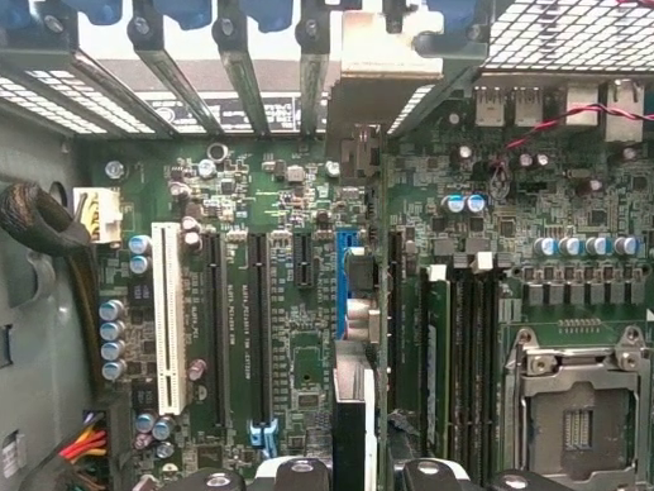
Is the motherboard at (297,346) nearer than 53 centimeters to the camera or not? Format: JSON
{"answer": true}

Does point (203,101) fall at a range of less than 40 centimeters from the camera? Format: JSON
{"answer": true}

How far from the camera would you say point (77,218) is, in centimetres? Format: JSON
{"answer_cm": 19.7}

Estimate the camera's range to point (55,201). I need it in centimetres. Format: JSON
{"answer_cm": 19.5}

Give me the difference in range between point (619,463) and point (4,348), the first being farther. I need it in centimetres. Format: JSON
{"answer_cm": 7.1}

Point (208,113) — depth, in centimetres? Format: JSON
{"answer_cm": 19.1}

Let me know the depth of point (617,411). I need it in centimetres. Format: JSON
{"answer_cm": 24.2}

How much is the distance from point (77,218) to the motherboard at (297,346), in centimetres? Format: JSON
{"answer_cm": 10.9}

